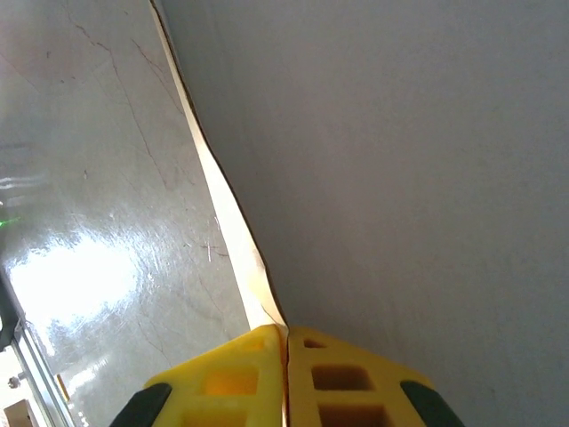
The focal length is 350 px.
As far as I can tell, the white panel at column 400, row 178 is 3.1in from the camera.
The range from the camera to the tan strip at column 233, row 222 is 4.4in.
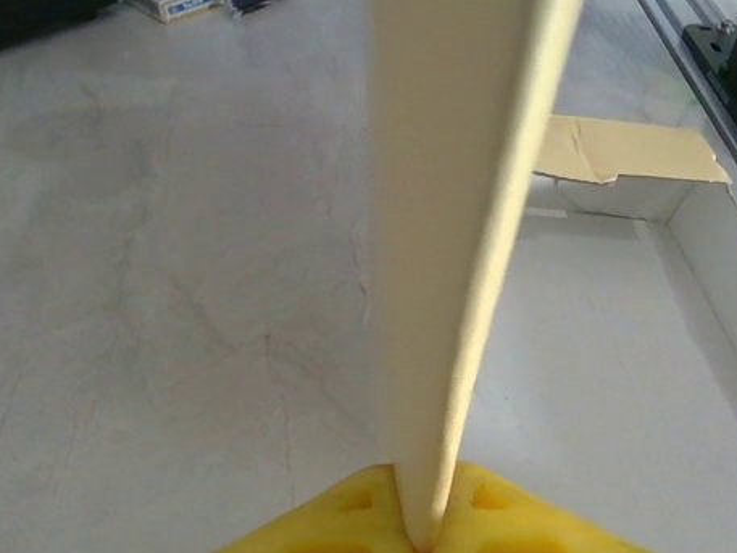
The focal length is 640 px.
As far as I can tell, the surface at column 2, row 445 is 10.7in from the camera.
The range from the camera to the surface at column 718, row 41 is 19.6in.
